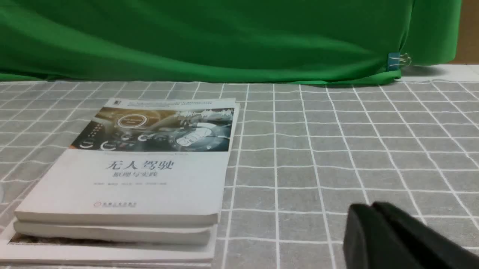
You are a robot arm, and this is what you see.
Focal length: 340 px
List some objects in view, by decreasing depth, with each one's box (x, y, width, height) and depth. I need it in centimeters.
green cloth: [0, 0, 437, 84]; 58.5 cm
binder clip: [386, 52, 26, 19]; 57.8 cm
green cloth: [402, 0, 59, 65]; 56.0 cm
white book: [15, 99, 224, 127]; 36.7 cm
white book: [0, 222, 217, 45]; 31.5 cm
white book: [14, 221, 199, 24]; 29.6 cm

